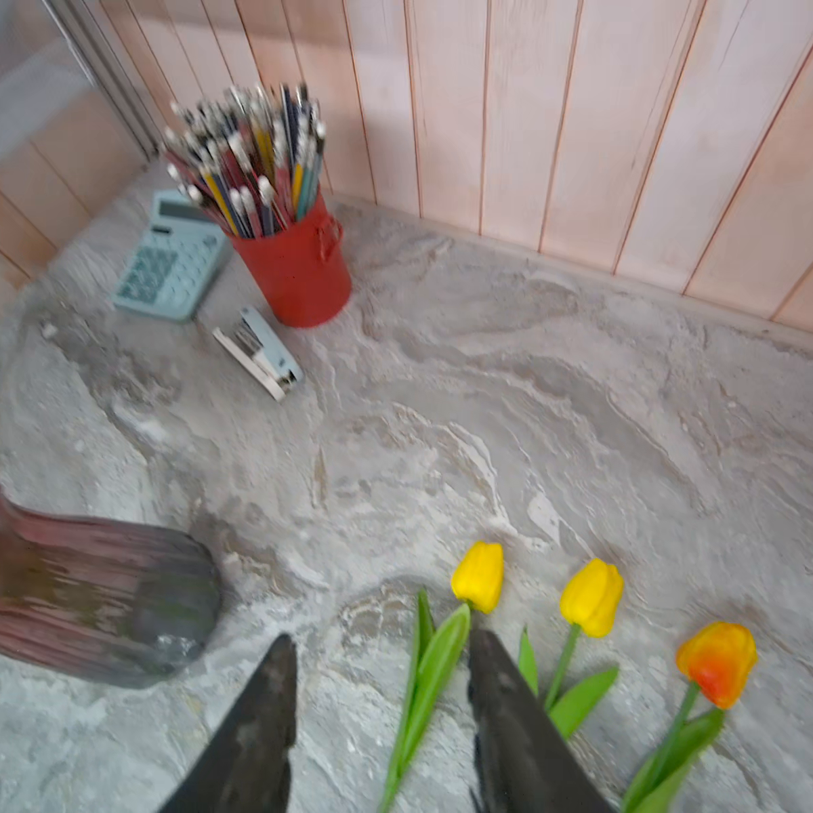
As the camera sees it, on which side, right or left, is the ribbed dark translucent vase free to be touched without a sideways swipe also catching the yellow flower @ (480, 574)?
left
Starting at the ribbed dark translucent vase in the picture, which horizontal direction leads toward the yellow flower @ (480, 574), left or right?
right
